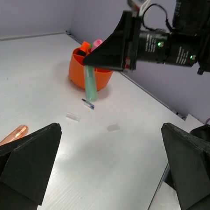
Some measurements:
| the orange cup seen at (77, 73) lateral offset from jaws | 12.2 centimeters to the left |
| camera range to the orange cup seen at (77, 73) | 54.8 centimeters |
